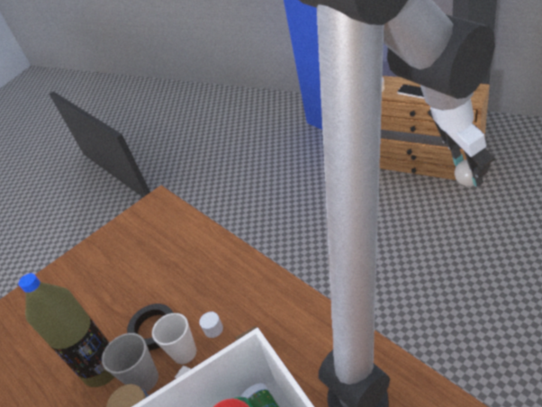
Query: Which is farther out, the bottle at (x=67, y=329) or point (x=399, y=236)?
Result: point (x=399, y=236)
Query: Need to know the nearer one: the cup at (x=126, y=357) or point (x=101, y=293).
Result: cup at (x=126, y=357)
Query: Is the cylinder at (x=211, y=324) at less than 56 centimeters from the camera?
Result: no
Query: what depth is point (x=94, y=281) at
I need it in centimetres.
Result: 136
